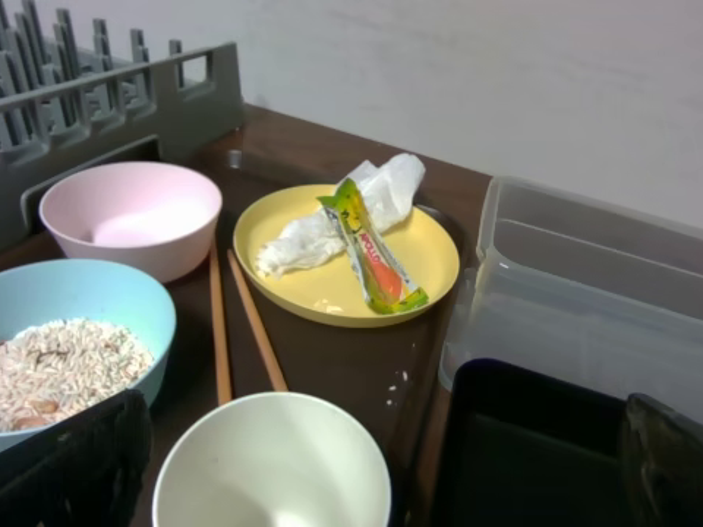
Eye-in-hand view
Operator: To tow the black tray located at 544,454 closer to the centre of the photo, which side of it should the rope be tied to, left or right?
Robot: Left
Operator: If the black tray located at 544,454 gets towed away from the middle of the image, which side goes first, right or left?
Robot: Right
